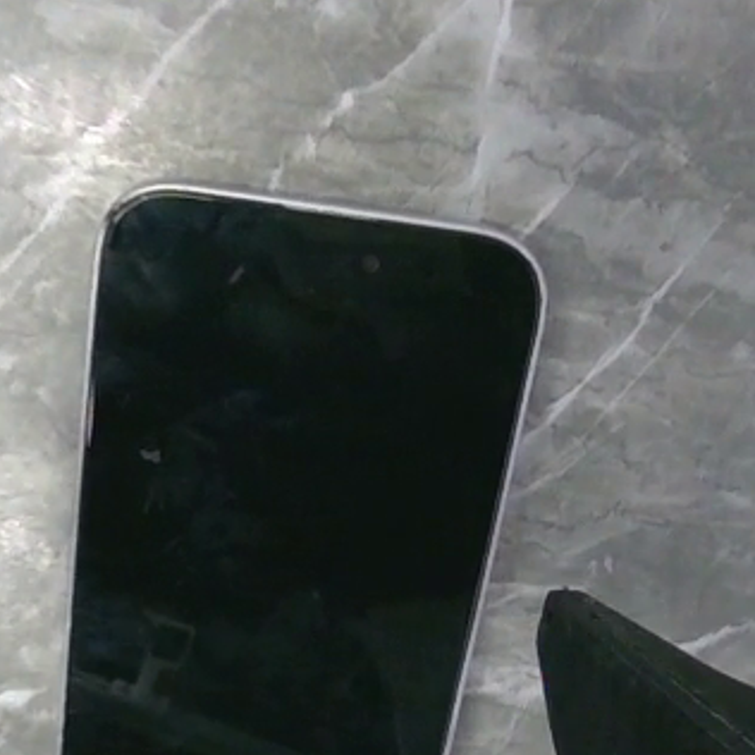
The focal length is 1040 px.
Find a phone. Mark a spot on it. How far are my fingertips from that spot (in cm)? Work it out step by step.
Where the fingertips would meet: at (231, 606), depth: about 14.9 cm
Phone: at (314, 330), depth: about 16.8 cm
Ahead = object depth - fingertip depth = 16.8 - 14.9 = 1.9 cm
Right of the fingertips: about 1.3 cm
Down from the fingertips: about -4.2 cm
Total distance = sqrt(ahead^2 + right^2 + down^2) = sqrt(1.9^2 + 1.3^2 + (-4.2)^2) = 4.8 cm
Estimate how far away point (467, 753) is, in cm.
19.6
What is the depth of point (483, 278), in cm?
16.5
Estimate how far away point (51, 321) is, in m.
0.176
